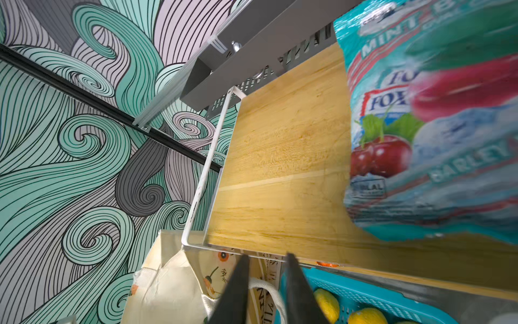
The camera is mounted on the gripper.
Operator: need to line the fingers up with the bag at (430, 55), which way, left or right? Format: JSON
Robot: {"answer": "right"}
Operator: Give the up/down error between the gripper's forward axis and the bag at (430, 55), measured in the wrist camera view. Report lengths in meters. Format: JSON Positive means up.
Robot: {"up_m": 0.090}
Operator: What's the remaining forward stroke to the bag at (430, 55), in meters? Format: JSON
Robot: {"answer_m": 0.034}
